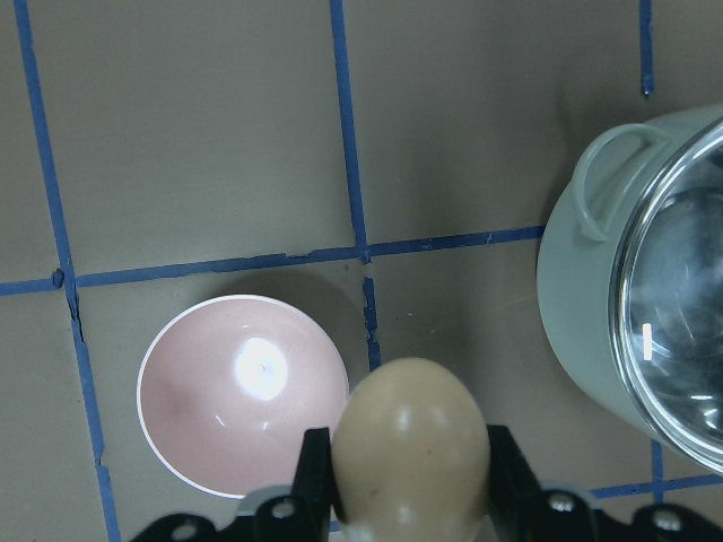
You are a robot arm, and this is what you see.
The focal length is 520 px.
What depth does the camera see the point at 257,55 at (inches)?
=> 15.9 inches
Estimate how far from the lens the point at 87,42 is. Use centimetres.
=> 39.7 centimetres
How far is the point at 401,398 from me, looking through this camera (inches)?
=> 5.7 inches
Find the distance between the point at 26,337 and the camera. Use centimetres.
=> 42.4 centimetres
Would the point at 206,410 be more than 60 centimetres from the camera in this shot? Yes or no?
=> no
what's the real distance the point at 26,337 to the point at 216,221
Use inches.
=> 7.2 inches
